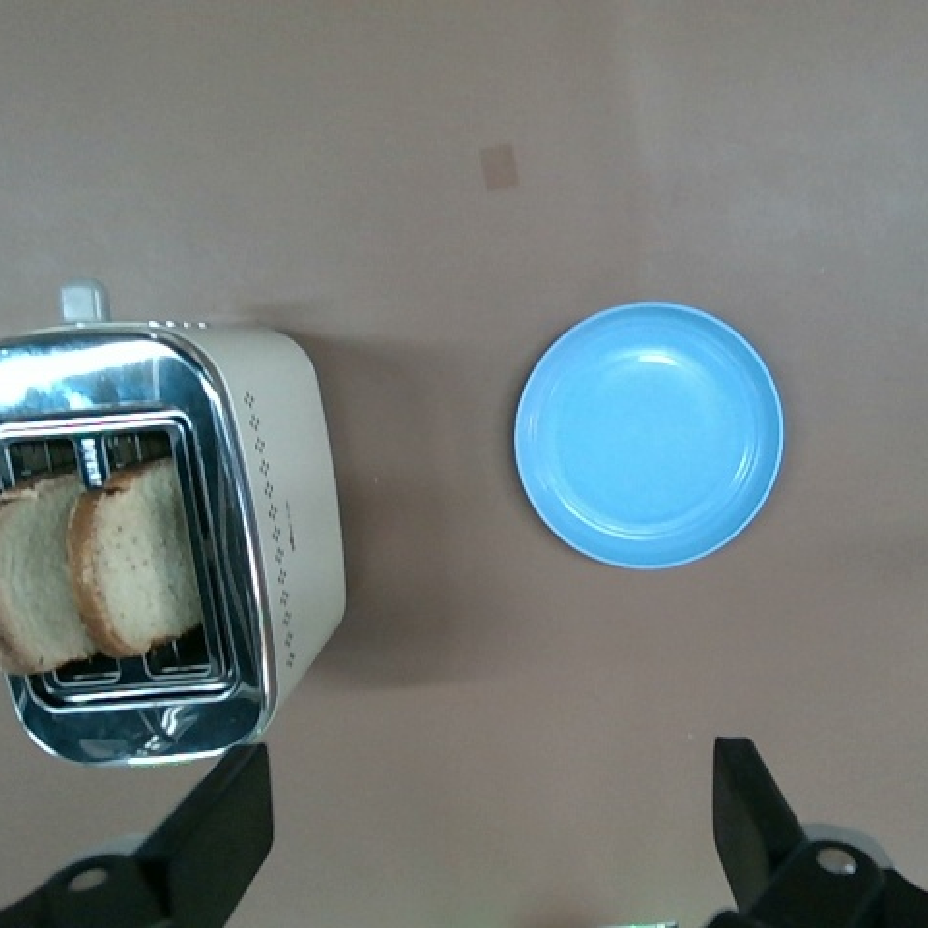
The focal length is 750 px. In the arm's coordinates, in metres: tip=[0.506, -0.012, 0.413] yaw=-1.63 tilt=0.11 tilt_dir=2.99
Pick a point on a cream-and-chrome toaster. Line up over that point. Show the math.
Cream-and-chrome toaster: pixel (93, 395)
Going straight down, the gripper lands at: (535, 449)
Error right in the picture ≈ -0.226 m
Error up in the picture ≈ 0.060 m
Picture right, in the arm's axes = (cos(yaw), sin(yaw)) = (cos(-1.63), sin(-1.63)) = (-0.059, -0.998)
Picture up, in the arm's axes = (-sin(yaw), cos(yaw)) = (0.998, -0.059)
Move = error right * picture right + error up * picture up = -0.226 * (-0.059, -0.998) + 0.060 * (0.998, -0.059) = (0.073, 0.222) m
New position = tip + move = (0.506, -0.012) + (0.073, 0.222) = (0.579, 0.210) m
Length of the move = sqrt(0.073^2 + 0.222^2) = 0.234 m
Lined up already (within 0.02 m)? 0.234 >= 0.02, so no
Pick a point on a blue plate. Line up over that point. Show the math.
Blue plate: pixel (650, 410)
Going straight down, the gripper lands at: (535, 449)
Error right in the picture ≈ 0.087 m
Error up in the picture ≈ 0.026 m
Picture right, in the arm's axes = (cos(yaw), sin(yaw)) = (cos(-1.63), sin(-1.63)) = (-0.059, -0.998)
Picture up, in the arm's axes = (-sin(yaw), cos(yaw)) = (0.998, -0.059)
Move = error right * picture right + error up * picture up = 0.087 * (-0.059, -0.998) + 0.026 * (0.998, -0.059) = (0.021, -0.088) m
New position = tip + move = (0.506, -0.012) + (0.021, -0.088) = (0.527, -0.100) m
Length of the move = sqrt(0.021^2 + (-0.088)^2) = 0.090 m
Lined up already (within 0.02 m)? 0.090 >= 0.02, so no
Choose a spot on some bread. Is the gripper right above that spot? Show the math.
Bread: pixel (10, 569)
Going straight down, the gripper lands at: (535, 449)
Error right in the picture ≈ -0.260 m
Error up in the picture ≈ -0.023 m
Picture right, in the arm's axes = (cos(yaw), sin(yaw)) = (cos(-1.63), sin(-1.63)) = (-0.059, -0.998)
Picture up, in the arm's axes = (-sin(yaw), cos(yaw)) = (0.998, -0.059)
Move = error right * picture right + error up * picture up = -0.260 * (-0.059, -0.998) + (-0.023) * (0.998, -0.059) = (-0.008, 0.261) m
New position = tip + move = (0.506, -0.012) + (-0.008, 0.261) = (0.498, 0.249) m
Length of the move = sqrt((-0.008)^2 + 0.261^2) = 0.261 m
Lined up (within 0.02 m)? 0.261 >= 0.02, so no
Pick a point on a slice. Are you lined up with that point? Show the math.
Slice: pixel (132, 561)
Going straight down, the gripper lands at: (535, 449)
Error right in the picture ≈ -0.208 m
Error up in the picture ≈ -0.026 m
Picture right, in the arm's axes = (cos(yaw), sin(yaw)) = (cos(-1.63), sin(-1.63)) = (-0.059, -0.998)
Picture up, in the arm's axes = (-sin(yaw), cos(yaw)) = (0.998, -0.059)
Move = error right * picture right + error up * picture up = -0.208 * (-0.059, -0.998) + (-0.026) * (0.998, -0.059) = (-0.014, 0.209) m
New position = tip + move = (0.506, -0.012) + (-0.014, 0.209) = (0.492, 0.197) m
Length of the move = sqrt((-0.014)^2 + 0.209^2) = 0.209 m
Lined up (within 0.02 m)? 0.209 >= 0.02, so no
